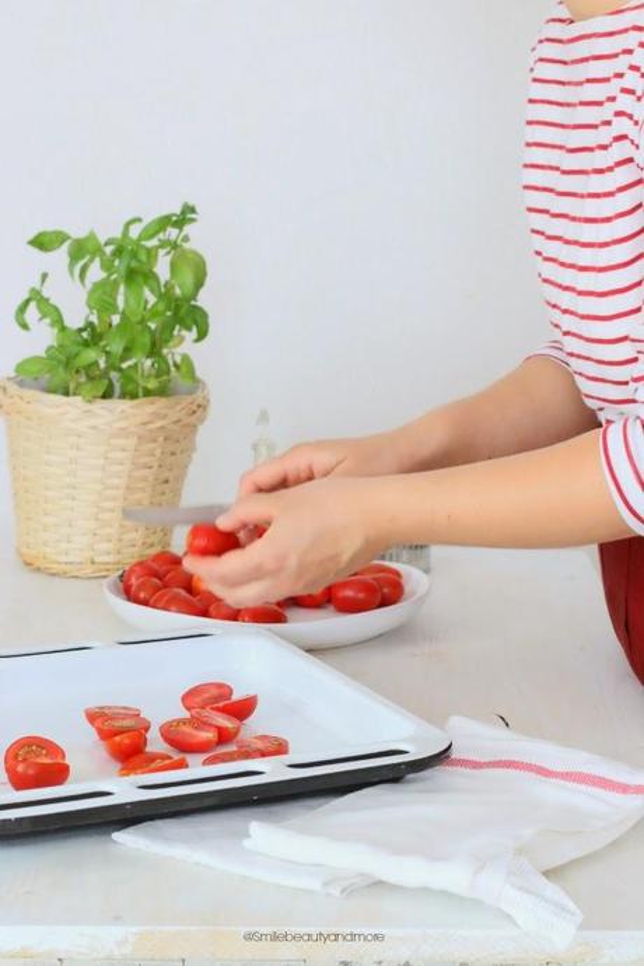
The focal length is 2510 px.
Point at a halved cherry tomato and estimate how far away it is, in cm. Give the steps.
Location: (151, 763)
Edge pixels: (119, 769), (186, 760)
Size in pixels = sqrt((186 - 119)**2 + (769 - 760)**2) = 68 px
True size ~ 4.8 cm
Distance from the camera = focal length * true size / size in pixels = 2510 * 4.8 / 68 = 177.2 cm
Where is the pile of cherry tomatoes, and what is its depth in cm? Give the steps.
Location: (203, 602)
Edge pixels: (122, 577), (402, 594)
Size in pixels = sqrt((402 - 122)**2 + (594 - 577)**2) = 281 px
True size ~ 24.3 cm
Distance from the camera = focal length * true size / size in pixels = 2510 * 24.3 / 281 = 217.1 cm
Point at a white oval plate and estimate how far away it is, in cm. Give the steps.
Location: (300, 619)
Edge pixels: (121, 616), (412, 616)
Size in pixels = 412 - 121 = 291 px
True size ~ 24.7 cm
Distance from the camera = focal length * true size / size in pixels = 2510 * 24.7 / 291 = 213.0 cm
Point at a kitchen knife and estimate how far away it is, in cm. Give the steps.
Location: (175, 514)
Edge pixels: (125, 517), (228, 508)
Size in pixels = sqrt((228 - 125)**2 + (517 - 508)**2) = 103 px
True size ~ 8.4 cm
Distance from the camera = focal length * true size / size in pixels = 2510 * 8.4 / 103 = 204.7 cm
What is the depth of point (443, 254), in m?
2.73
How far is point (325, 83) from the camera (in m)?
2.68
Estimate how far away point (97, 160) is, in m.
2.69
